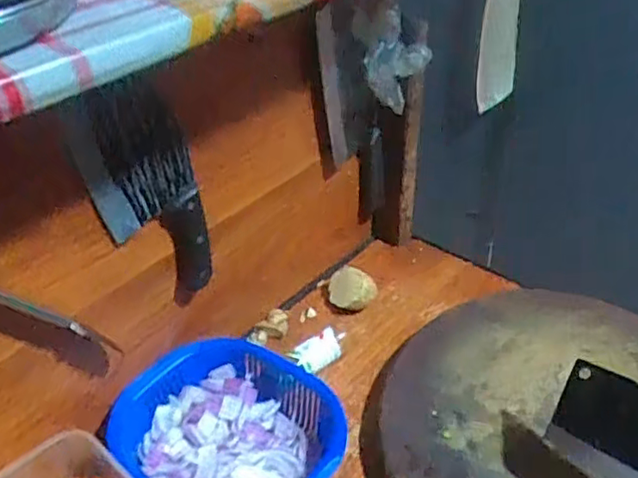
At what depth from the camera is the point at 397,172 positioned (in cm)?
85.3

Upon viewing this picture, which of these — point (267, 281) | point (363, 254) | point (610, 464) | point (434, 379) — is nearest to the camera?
point (610, 464)

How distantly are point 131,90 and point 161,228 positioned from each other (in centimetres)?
14.4

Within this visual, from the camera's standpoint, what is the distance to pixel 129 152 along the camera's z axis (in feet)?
1.70

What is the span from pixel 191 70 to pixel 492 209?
787 millimetres

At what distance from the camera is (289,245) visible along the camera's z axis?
0.75 metres

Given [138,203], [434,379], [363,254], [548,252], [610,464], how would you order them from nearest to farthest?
[610,464]
[138,203]
[434,379]
[363,254]
[548,252]

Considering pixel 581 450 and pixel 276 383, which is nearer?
pixel 581 450

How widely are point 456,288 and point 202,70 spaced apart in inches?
18.56

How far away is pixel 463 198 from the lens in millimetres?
1075

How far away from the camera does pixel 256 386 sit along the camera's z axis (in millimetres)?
671

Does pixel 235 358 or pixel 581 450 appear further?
pixel 235 358

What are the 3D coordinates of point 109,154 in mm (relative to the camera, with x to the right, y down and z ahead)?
(-171, -70, 508)

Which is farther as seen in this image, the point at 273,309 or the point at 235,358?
the point at 273,309

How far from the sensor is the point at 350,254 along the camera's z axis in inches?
33.68

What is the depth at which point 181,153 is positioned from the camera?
1.769ft

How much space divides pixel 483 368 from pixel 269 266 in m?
0.29

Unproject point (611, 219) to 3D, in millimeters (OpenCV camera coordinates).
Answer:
(530, -35, 1072)

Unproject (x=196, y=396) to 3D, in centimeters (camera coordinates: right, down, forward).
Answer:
(-12.9, 16.7, 65.1)

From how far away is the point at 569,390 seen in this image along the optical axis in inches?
20.00

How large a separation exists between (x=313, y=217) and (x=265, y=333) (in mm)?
154

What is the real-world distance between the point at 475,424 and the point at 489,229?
63.9 centimetres

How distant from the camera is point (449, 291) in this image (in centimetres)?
79.8
